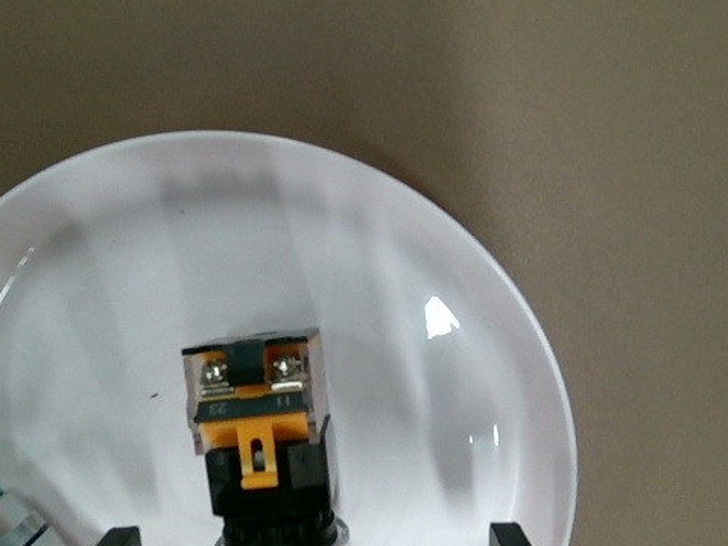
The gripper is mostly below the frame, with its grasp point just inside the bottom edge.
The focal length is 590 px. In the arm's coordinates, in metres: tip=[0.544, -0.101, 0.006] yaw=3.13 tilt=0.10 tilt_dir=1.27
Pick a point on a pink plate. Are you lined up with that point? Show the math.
Pink plate: at (365, 257)
Spot straight below the gripper: (315, 534)
Error right in the image ≈ 0.015 m
Error up in the image ≈ 0.076 m
Image right, in the arm's axes = (cos(yaw), sin(yaw)) = (cos(3.13), sin(3.13)) = (-1.000, 0.012)
Image up, in the arm's axes = (-sin(yaw), cos(yaw)) = (-0.012, -1.000)
Move = error right × image right + error up × image up = 0.015 × (-1.000, 0.012) + 0.076 × (-0.012, -1.000) = (-0.016, -0.076) m
New position = tip + move = (0.544, -0.101) + (-0.016, -0.076) = (0.528, -0.177) m
Length of the move = √((-0.016)² + (-0.076)²) = 0.078 m
Lined up (within 0.02 m)? 0.078 ≥ 0.02, so no
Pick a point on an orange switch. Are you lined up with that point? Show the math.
Orange switch: at (263, 463)
Spot straight below the gripper: (315, 534)
Error right in the image ≈ -0.009 m
Error up in the image ≈ 0.033 m
Image right, in the arm's axes = (cos(yaw), sin(yaw)) = (cos(3.13), sin(3.13)) = (-1.000, 0.012)
Image up, in the arm's axes = (-sin(yaw), cos(yaw)) = (-0.012, -1.000)
Move = error right × image right + error up × image up = -0.009 × (-1.000, 0.012) + 0.033 × (-0.012, -1.000) = (0.009, -0.033) m
New position = tip + move = (0.544, -0.101) + (0.009, -0.033) = (0.553, -0.134) m
Length of the move = √(0.009² + (-0.033)²) = 0.034 m
Lined up (within 0.02 m)? 0.034 ≥ 0.02, so no
